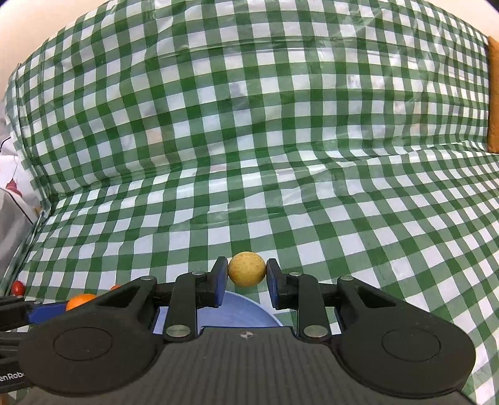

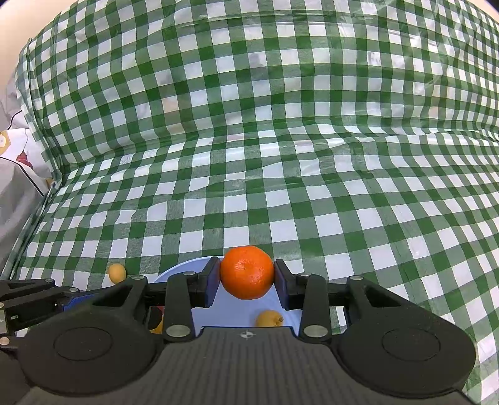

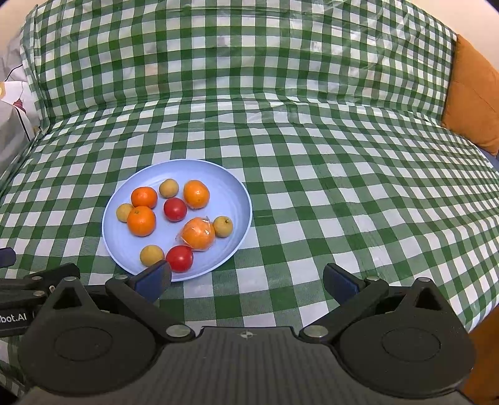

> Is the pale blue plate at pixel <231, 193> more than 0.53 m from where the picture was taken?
Nope.
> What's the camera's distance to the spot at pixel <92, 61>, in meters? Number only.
0.406
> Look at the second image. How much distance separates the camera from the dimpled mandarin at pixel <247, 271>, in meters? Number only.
0.124
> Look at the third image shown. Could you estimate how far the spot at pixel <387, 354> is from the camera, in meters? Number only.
0.042
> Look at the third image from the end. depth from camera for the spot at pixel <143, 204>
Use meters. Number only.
0.414
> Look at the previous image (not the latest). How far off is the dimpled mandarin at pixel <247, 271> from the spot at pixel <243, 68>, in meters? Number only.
0.399
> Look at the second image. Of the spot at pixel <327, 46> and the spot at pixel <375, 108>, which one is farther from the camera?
spot at pixel <375, 108>
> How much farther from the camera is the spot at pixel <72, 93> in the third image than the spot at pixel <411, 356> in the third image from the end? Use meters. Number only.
0.402
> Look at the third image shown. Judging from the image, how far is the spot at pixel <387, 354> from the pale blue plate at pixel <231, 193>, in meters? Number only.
0.296
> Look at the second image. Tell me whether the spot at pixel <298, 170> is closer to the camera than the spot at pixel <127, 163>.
Yep.
